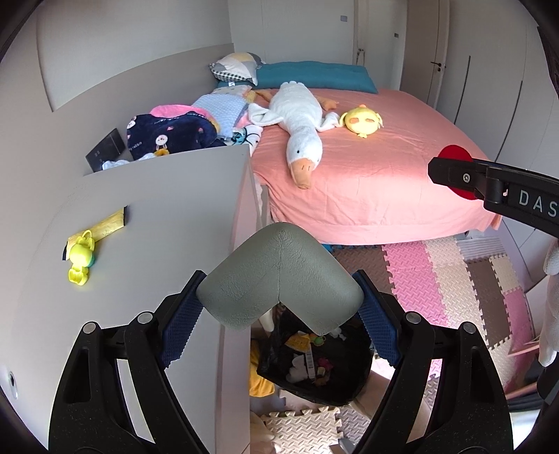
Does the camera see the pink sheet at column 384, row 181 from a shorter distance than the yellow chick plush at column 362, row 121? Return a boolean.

true

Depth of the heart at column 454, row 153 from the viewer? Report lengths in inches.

4.4 in

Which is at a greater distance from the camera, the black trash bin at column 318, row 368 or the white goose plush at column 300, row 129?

the white goose plush

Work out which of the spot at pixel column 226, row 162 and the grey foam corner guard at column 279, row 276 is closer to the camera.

the grey foam corner guard at column 279, row 276

